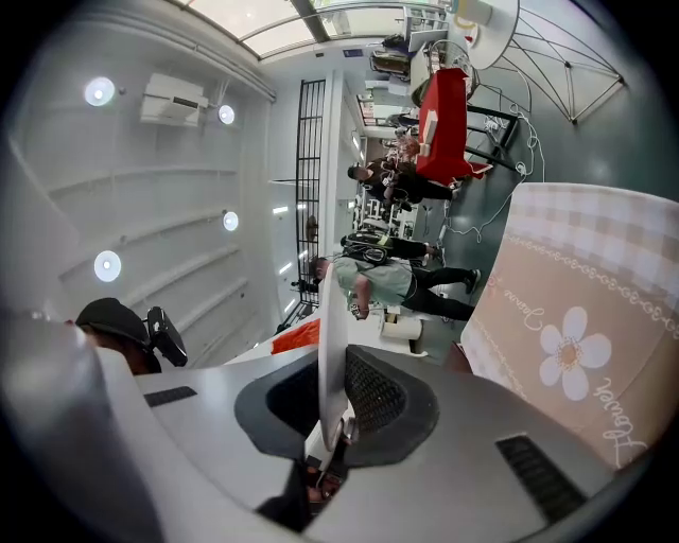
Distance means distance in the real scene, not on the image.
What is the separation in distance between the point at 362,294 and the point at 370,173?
1.492m

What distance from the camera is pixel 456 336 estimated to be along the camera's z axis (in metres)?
1.463

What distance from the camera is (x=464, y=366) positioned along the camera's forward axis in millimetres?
746

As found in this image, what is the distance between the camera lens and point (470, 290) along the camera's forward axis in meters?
1.385

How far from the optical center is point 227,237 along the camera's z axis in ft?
17.109

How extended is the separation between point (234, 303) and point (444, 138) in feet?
24.922

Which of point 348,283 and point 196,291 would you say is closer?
point 348,283

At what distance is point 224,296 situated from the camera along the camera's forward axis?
208.42 inches

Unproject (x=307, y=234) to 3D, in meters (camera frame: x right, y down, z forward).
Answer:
(-1.216, -1.106, 5.555)

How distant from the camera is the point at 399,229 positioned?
204.27 inches

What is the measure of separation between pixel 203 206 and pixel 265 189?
2.219 m

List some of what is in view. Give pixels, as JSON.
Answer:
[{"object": "watermelon", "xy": [297, 338]}, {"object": "plate", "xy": [332, 340]}]

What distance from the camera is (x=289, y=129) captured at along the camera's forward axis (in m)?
4.132

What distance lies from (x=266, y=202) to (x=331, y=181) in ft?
9.022

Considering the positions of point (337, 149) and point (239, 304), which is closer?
point (337, 149)

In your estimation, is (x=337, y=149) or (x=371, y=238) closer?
(x=371, y=238)

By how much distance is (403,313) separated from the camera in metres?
3.135

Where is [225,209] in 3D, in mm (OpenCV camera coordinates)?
(-3990, -1949, 4657)
